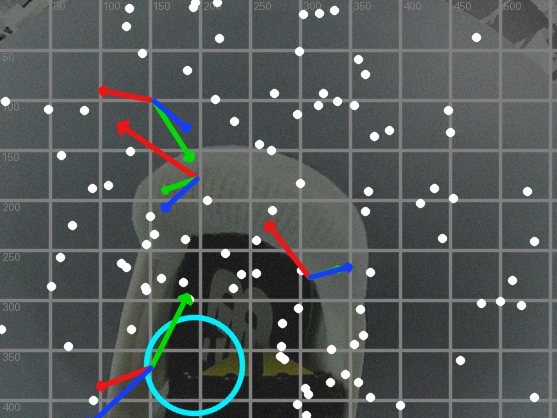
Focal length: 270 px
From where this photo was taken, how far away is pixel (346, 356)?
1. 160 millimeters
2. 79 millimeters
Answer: 2.
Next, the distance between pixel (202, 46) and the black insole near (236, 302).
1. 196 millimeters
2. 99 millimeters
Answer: 1.
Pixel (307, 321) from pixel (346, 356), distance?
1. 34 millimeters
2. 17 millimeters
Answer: 1.
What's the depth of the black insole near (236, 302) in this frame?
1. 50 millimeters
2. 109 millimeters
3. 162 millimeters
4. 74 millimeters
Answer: 2.
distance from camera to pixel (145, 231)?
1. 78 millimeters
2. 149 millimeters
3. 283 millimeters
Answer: 1.
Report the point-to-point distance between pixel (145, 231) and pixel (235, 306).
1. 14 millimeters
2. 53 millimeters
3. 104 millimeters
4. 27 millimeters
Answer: 2.
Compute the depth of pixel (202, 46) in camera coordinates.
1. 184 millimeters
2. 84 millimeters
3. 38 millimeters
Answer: 1.
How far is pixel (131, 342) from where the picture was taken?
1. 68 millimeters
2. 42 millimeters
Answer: 1.
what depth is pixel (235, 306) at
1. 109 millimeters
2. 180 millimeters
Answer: 1.
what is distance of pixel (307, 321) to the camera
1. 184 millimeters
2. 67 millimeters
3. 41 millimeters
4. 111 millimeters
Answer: 4.
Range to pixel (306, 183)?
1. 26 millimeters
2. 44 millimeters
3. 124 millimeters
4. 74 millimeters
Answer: 4.
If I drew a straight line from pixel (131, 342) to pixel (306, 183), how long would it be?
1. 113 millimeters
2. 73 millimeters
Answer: 2.
